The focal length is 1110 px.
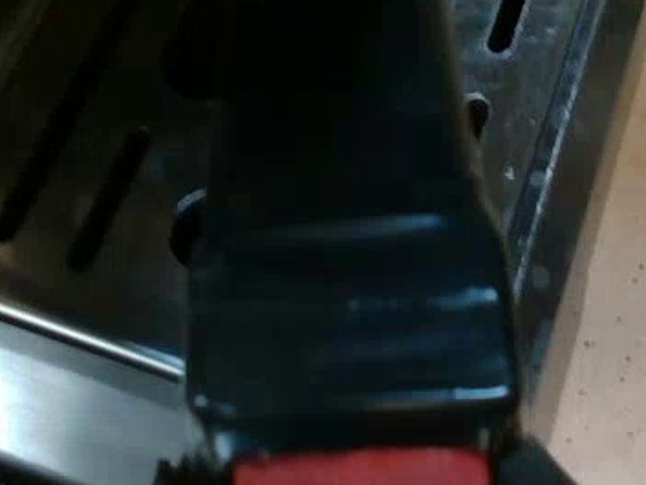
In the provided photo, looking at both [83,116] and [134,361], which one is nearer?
[134,361]

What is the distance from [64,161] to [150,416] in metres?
0.056

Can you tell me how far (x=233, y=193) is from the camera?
0.091 metres

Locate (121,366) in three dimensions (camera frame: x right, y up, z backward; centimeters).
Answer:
(-3.7, -2.3, -20.3)

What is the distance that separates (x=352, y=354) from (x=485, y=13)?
0.174 metres

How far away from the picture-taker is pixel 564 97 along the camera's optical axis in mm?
237

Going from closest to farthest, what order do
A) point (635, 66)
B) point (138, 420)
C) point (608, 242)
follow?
point (138, 420) → point (635, 66) → point (608, 242)

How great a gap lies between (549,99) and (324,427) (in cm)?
16.7

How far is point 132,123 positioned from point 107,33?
0.076ft

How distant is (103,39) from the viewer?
0.235 meters

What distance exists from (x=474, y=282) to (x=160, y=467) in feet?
0.119

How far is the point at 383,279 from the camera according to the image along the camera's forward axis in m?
0.087

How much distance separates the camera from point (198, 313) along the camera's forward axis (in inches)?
3.38

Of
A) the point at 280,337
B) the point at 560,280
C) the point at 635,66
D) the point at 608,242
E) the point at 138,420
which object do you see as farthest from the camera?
the point at 608,242

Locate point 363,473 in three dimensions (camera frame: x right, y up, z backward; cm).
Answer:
(0.3, -1.7, -8.1)

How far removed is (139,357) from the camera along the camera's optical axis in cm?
20.3

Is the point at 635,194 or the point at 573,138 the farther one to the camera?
the point at 635,194

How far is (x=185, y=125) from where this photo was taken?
22.7cm

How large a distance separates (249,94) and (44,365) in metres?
0.121

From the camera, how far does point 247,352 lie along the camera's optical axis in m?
0.083

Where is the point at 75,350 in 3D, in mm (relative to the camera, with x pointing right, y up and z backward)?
(-46, -20, -204)

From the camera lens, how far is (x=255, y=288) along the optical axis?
86 millimetres

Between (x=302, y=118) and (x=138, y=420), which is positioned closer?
(x=302, y=118)
